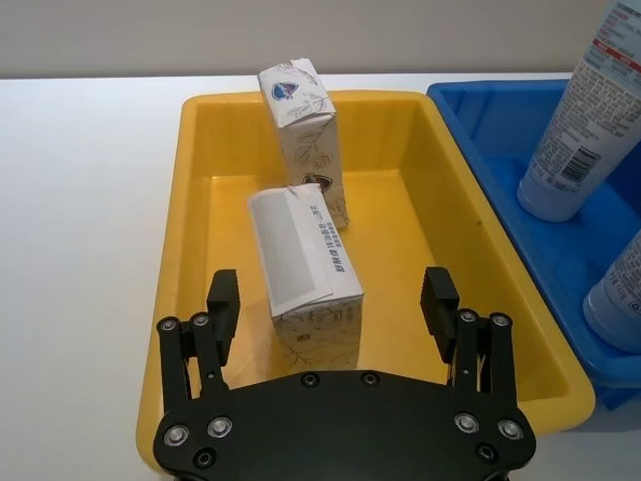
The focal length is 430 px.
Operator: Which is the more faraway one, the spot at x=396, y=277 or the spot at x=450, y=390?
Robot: the spot at x=396, y=277
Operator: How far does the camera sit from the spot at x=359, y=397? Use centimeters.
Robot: Somewhere near 11.4 centimeters.
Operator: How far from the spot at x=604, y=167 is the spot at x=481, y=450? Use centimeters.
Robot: It comes to 26.6 centimeters.
